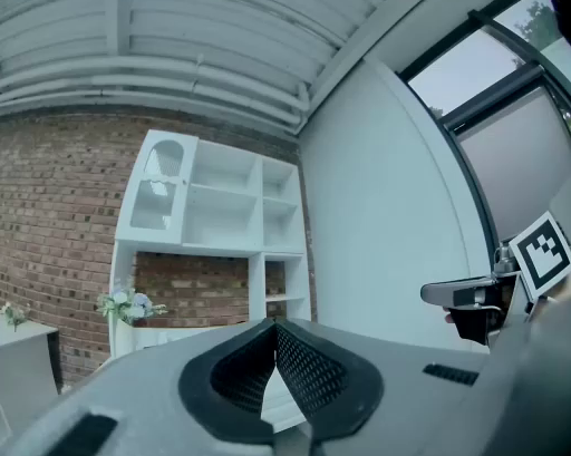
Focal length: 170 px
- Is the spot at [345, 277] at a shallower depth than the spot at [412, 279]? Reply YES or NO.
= NO
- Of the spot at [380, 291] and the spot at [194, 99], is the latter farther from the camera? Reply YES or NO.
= YES
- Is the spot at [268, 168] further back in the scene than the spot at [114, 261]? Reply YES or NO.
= YES
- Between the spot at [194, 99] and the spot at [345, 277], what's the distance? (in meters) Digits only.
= 1.821
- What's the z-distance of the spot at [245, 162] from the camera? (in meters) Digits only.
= 1.064
